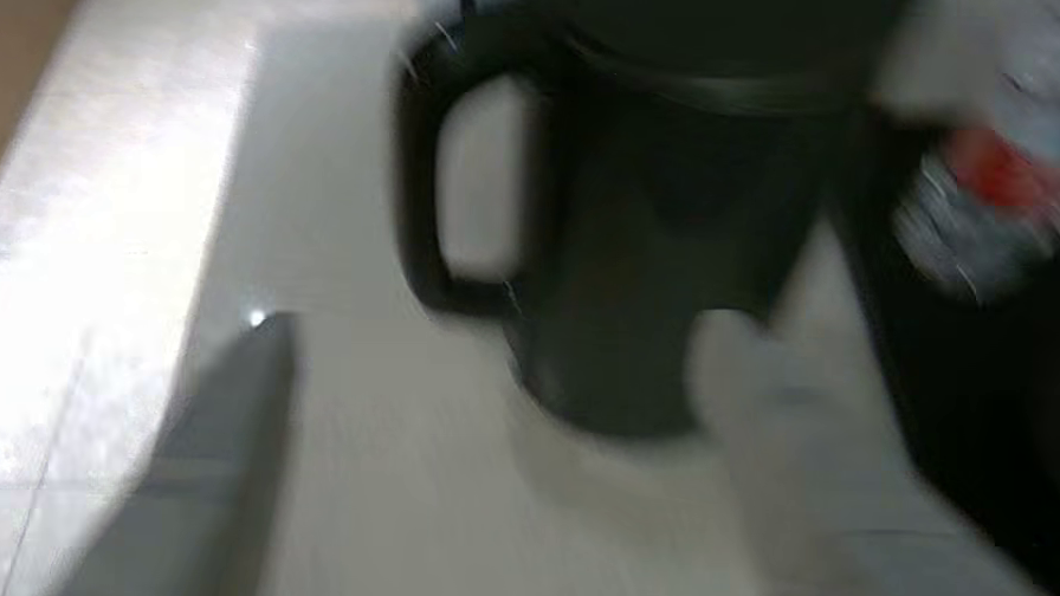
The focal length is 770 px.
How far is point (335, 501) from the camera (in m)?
0.41
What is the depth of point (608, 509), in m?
0.39
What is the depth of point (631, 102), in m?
0.26
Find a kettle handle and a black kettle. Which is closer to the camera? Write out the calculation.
Kettle handle: pixel (482, 49), depth ≈ 27.1 cm
Black kettle: pixel (692, 49), depth ≈ 24.4 cm
Compare the depths: 24.4 < 27.1
Closer to the camera: black kettle
